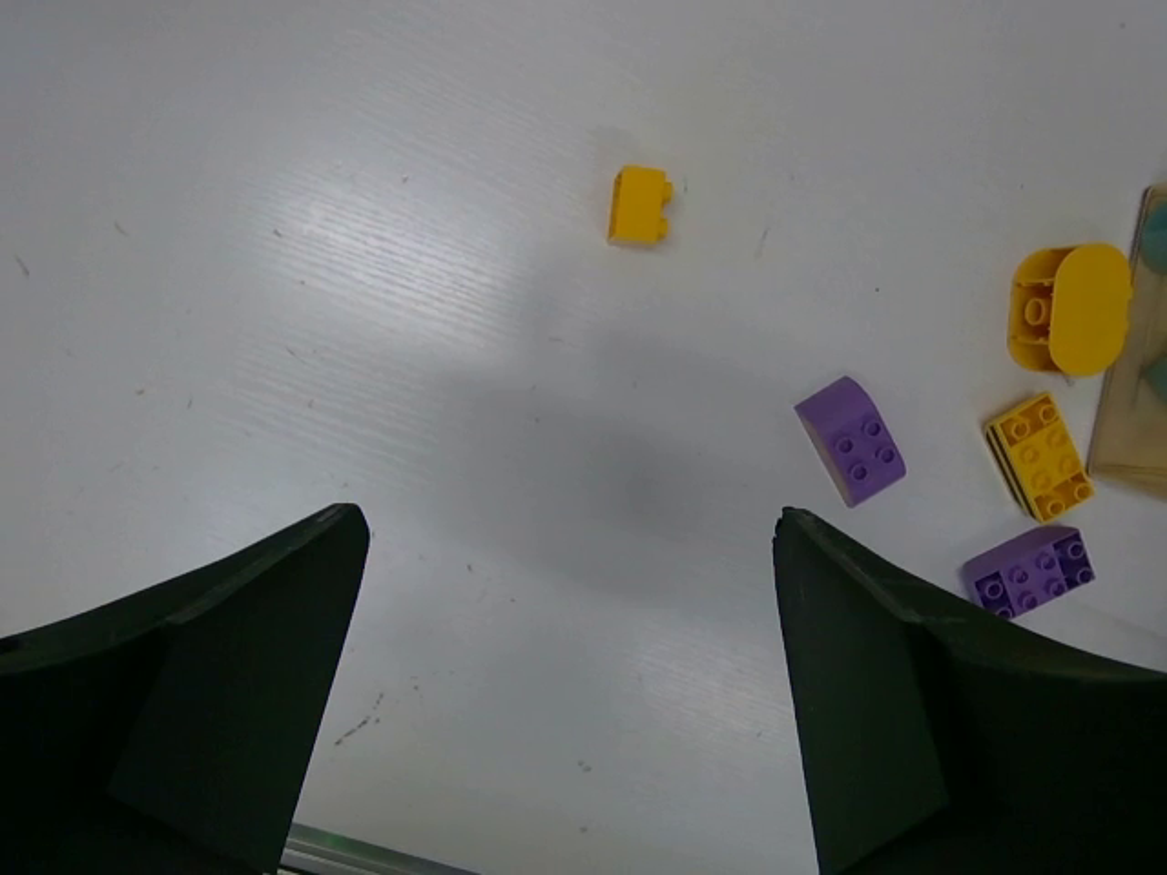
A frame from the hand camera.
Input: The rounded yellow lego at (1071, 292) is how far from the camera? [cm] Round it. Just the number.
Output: 34
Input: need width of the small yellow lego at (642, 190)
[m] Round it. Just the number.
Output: 0.02
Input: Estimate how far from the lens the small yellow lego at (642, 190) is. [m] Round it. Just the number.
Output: 0.31
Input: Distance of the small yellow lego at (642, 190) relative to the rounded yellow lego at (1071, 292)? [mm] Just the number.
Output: 210
